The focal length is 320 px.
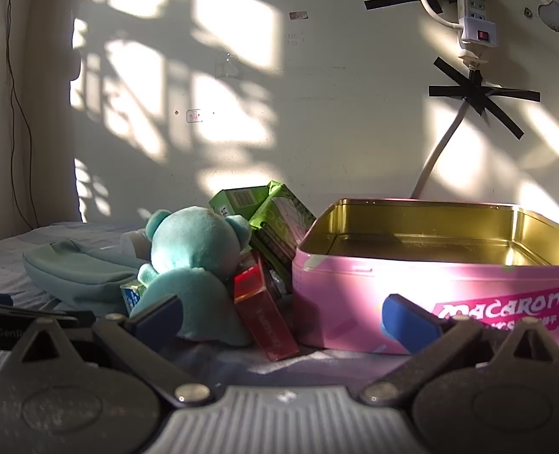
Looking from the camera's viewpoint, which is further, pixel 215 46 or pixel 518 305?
pixel 215 46

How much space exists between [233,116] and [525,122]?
530 mm

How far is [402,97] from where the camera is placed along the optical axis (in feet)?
1.525

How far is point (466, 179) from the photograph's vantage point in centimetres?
47.5

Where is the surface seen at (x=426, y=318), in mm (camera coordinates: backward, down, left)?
(-96, 31, -49)

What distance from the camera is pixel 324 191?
532 mm

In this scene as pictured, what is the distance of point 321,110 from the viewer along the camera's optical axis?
49.7cm

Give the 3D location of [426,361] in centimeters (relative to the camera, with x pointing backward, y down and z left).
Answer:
(-6.5, 3.2, -3.5)

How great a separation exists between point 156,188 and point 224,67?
26.4 cm

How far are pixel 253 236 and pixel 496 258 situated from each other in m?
0.348

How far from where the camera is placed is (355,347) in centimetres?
21.1

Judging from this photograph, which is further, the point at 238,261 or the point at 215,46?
the point at 215,46

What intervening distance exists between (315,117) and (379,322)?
15.28 inches

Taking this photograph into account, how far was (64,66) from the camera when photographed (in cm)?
56.3

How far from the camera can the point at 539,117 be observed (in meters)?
0.413

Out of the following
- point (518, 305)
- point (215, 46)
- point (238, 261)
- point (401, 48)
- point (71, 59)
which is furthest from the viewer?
point (71, 59)

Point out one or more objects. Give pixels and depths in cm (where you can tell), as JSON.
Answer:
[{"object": "red box", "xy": [261, 306], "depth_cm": 19.7}, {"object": "open pink tin", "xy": [428, 288], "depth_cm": 18.6}, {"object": "teal plush bear", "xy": [192, 258], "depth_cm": 21.4}, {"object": "teal zip pouch", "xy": [82, 270]}, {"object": "power strip", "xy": [479, 13], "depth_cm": 36.0}]

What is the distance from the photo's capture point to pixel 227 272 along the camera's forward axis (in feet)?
0.740
